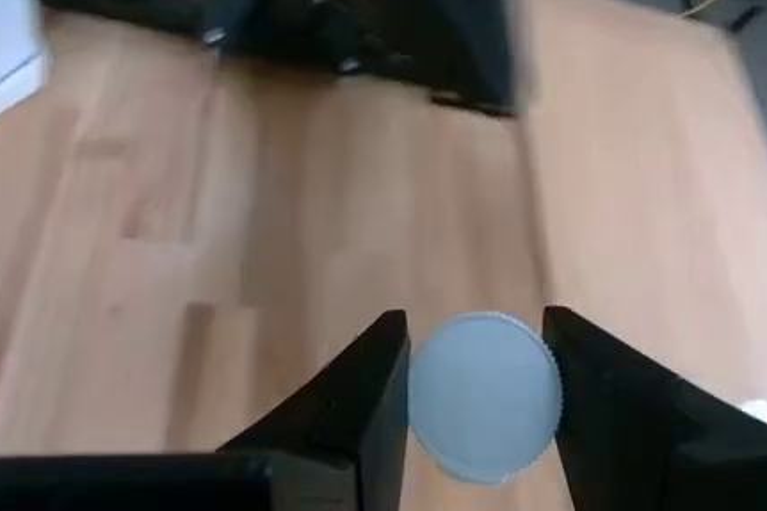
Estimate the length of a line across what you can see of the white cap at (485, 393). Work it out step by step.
True size ~ 2.7 cm
Edges: (485, 314), (485, 483)
Apparent size = 483 - 314 = 169 px
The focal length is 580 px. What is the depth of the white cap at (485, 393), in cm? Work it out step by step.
Depth = focal length * true size / apparent size = 580 * 2.7 / 169 = 9.3 cm
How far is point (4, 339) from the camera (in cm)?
31.6
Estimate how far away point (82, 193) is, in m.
0.367
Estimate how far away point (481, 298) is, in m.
0.434
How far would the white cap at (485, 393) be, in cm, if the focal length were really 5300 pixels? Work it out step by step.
Depth = focal length * true size / apparent size = 5300 * 2.7 / 169 = 84.7 cm
